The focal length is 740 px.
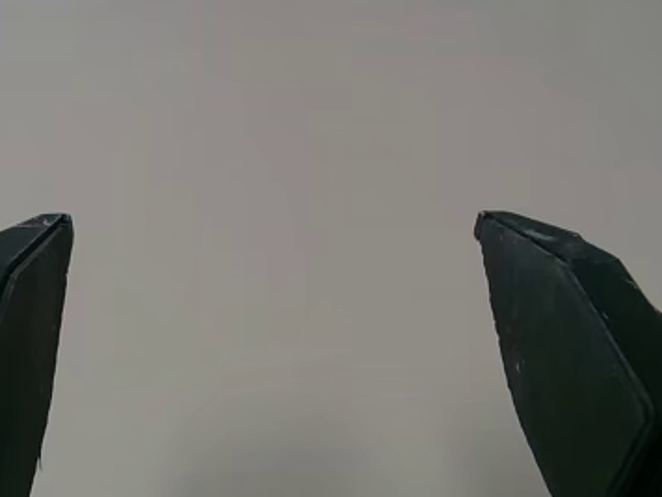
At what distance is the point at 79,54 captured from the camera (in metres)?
0.396

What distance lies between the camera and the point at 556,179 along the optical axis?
30.1cm

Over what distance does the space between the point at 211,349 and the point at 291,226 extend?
0.214ft

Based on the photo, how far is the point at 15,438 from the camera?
3.54 inches

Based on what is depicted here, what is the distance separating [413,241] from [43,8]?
1.036 ft

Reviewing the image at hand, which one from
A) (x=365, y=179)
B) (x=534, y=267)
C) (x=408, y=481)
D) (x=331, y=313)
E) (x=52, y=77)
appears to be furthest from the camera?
(x=52, y=77)

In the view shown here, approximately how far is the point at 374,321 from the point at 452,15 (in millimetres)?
237

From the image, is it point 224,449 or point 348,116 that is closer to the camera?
point 224,449

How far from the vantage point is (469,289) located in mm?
256

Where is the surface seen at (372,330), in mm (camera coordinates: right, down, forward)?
(13, 26, 242)

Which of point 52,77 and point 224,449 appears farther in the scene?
point 52,77

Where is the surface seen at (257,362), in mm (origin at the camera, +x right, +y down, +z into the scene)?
(-24, 35, 231)

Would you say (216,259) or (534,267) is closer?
(534,267)

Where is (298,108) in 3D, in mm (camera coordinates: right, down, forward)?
(-16, -66, 345)

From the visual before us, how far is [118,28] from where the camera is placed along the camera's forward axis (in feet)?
1.379

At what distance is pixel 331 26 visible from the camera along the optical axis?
1.352 feet

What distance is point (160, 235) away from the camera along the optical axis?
277 millimetres

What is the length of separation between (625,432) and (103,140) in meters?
0.288

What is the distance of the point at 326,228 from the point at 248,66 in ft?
0.458

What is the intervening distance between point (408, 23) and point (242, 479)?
29.1 cm

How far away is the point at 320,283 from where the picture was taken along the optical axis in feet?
0.845

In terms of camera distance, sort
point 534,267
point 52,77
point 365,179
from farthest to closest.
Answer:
1. point 52,77
2. point 365,179
3. point 534,267

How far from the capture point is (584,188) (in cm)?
29.7
